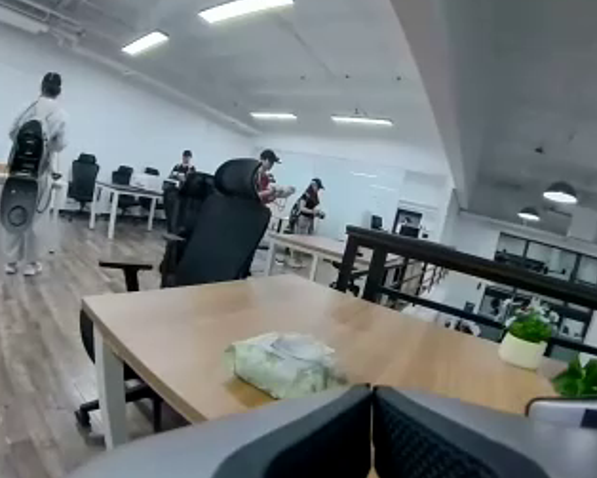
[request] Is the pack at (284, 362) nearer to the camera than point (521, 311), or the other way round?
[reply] The pack at (284, 362), I think.
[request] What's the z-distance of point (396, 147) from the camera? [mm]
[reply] The camera is 5379 mm from point (396, 147).
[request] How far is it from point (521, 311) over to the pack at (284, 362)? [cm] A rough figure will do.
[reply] The distance is about 70 cm.
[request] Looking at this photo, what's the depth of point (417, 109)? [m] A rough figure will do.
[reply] Close to 4.87 m.
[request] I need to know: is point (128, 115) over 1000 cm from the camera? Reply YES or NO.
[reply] NO
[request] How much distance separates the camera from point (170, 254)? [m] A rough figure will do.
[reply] The camera is 1.66 m from point (170, 254).
